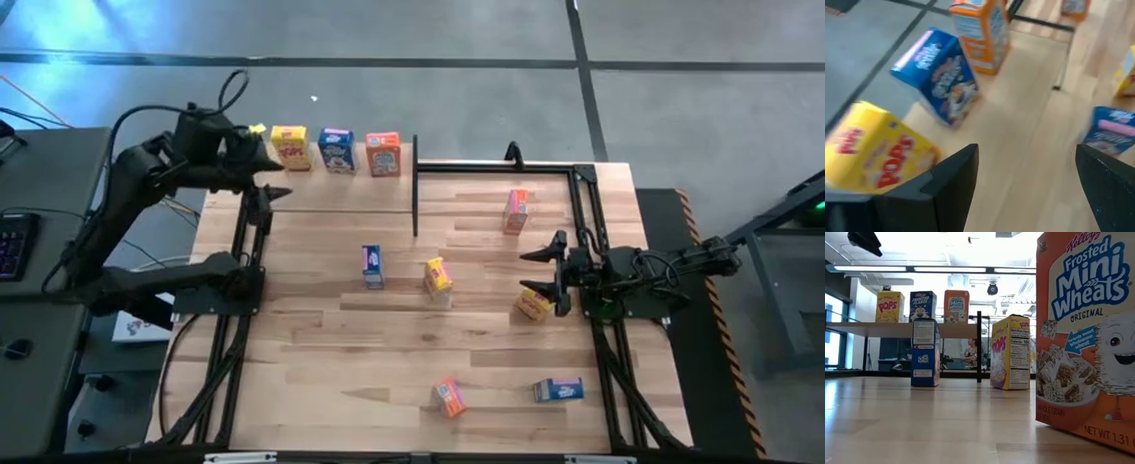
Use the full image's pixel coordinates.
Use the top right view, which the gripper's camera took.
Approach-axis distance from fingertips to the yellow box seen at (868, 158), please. ~0.062 meters
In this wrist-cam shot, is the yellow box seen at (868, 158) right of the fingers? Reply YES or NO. NO
